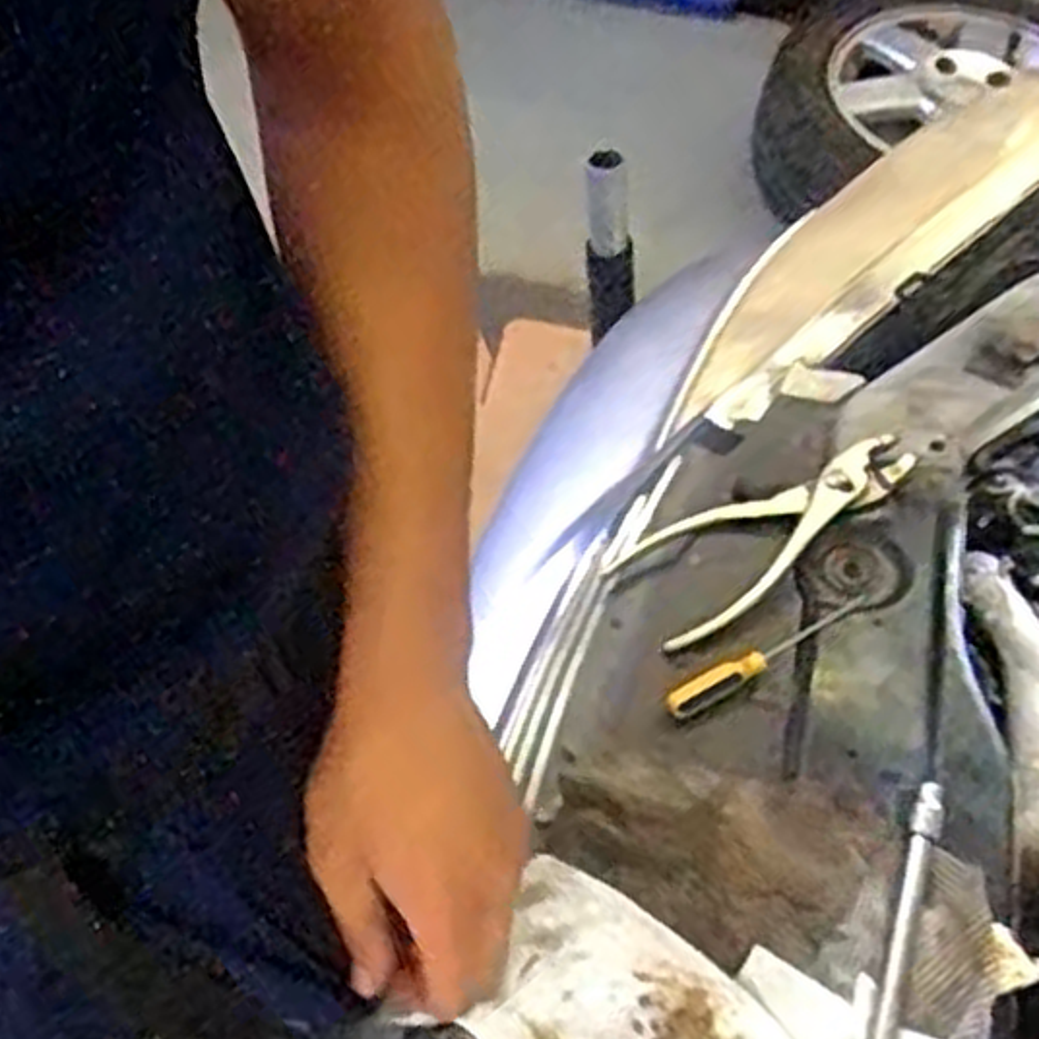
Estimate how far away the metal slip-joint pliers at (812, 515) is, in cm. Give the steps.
Opposite edges: (662, 647), (917, 456)
Real size across the line of sight ≈ 18.8 cm
Apparent size = √((917 − 662)² + (647 − 456)²) = 319 px
Focal length ≈ 1280 px
Depth = focal length × real size ÷ apparent size = 1280 × 18.8 ÷ 319 = 75.4 cm
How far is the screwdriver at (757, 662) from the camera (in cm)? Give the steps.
Opposite edges: (667, 712), (864, 600)
Real size across the line of sight ≈ 12.8 cm
Apparent size = √((864 − 667)² + (712 − 600)²) = 227 px
Depth = focal length × real size ÷ apparent size = 1280 × 12.8 ÷ 227 = 72.2 cm
